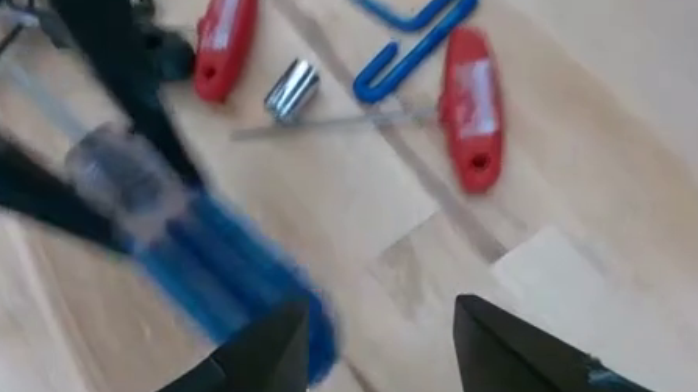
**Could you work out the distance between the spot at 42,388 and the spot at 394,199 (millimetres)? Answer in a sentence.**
As the crow flies, the spot at 42,388 to the spot at 394,199 is 178 millimetres.

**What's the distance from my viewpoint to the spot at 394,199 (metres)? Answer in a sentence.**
The spot at 394,199 has a depth from the camera of 0.22 metres.

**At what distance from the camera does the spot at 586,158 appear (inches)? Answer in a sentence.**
From the viewpoint of this photo, the spot at 586,158 is 8 inches away.

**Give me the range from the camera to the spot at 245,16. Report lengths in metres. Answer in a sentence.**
From the viewpoint of this photo, the spot at 245,16 is 0.25 metres away.

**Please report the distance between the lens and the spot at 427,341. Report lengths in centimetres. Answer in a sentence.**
The spot at 427,341 appears at a camera distance of 20 centimetres.

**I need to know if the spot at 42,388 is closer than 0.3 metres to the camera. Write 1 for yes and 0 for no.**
1

